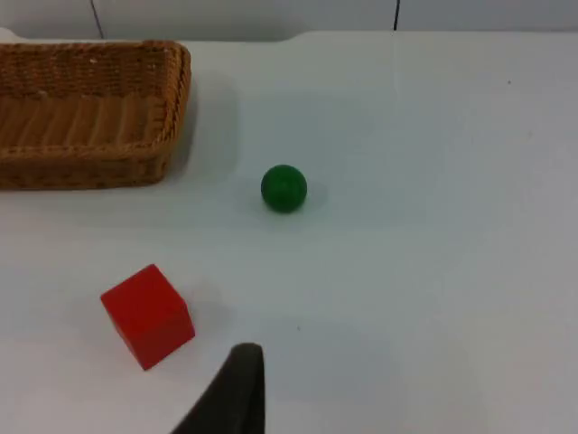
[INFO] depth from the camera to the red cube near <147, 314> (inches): 15.9
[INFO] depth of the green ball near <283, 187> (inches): 19.8
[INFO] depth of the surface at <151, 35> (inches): 29.5
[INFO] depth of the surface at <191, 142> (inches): 23.6
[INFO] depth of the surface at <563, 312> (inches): 17.9
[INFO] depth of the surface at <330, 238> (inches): 20.0
